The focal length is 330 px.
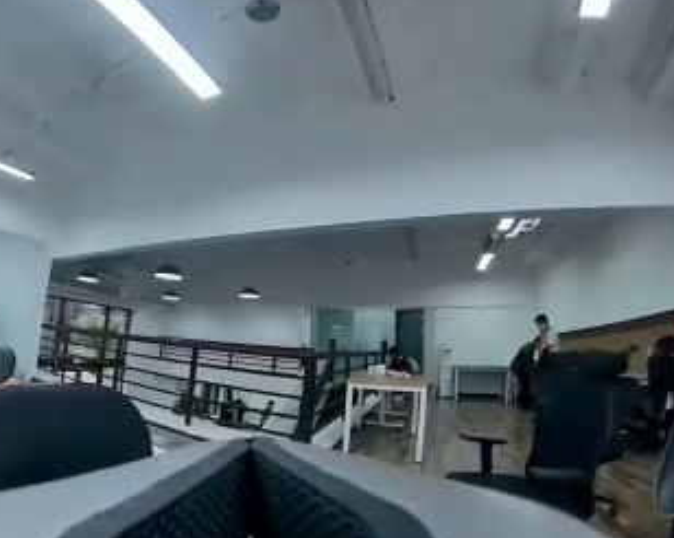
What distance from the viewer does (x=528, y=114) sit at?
2.787 metres

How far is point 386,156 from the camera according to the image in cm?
307.6

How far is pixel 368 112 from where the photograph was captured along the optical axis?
3199mm

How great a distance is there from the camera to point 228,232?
3.394 metres

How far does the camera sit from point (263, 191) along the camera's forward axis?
11.054ft

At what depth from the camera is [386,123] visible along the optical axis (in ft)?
10.264

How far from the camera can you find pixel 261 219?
330.7 centimetres

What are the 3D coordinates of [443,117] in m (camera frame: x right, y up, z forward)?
(1.029, 1.394, 2.993)

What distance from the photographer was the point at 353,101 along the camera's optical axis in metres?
3.258

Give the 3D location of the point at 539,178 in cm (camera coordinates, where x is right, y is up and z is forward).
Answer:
(171.8, 74.3, 266.7)

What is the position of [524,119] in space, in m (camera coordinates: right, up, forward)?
(1.723, 1.311, 2.790)

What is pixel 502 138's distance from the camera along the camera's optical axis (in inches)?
110.94
